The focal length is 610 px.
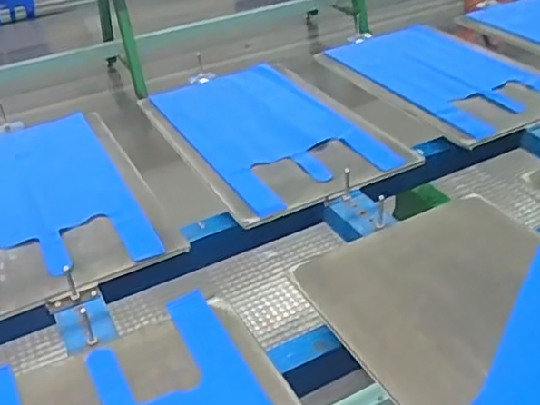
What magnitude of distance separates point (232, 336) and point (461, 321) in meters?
0.317

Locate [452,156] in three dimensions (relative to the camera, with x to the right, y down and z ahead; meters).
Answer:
(0.392, -0.099, 1.316)

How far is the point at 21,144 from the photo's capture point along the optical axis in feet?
4.404

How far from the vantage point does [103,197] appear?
1163 mm

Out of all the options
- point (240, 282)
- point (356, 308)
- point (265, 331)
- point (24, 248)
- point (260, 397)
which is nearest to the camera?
point (260, 397)

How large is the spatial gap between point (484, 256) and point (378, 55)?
86.7cm

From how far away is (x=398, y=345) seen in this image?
827 millimetres

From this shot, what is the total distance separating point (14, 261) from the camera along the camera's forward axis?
1.015 meters

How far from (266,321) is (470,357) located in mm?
1303

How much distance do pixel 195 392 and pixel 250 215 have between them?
372mm

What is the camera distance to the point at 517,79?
4.723ft

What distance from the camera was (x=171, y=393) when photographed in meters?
0.790

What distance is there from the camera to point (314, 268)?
95.2 cm

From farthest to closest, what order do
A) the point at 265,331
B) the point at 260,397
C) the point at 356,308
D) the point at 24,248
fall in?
the point at 265,331
the point at 24,248
the point at 356,308
the point at 260,397

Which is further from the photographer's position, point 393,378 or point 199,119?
point 199,119

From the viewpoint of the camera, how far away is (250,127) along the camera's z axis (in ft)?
4.363

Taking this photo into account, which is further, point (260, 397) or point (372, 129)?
point (372, 129)

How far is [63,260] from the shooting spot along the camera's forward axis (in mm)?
1004

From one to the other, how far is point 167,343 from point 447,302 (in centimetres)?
40.1

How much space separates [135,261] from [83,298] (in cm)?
9.9

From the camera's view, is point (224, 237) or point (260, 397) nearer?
point (260, 397)

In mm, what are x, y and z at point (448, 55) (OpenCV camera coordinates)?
(466, -382, 1597)

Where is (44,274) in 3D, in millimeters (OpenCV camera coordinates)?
(-361, 116, 981)
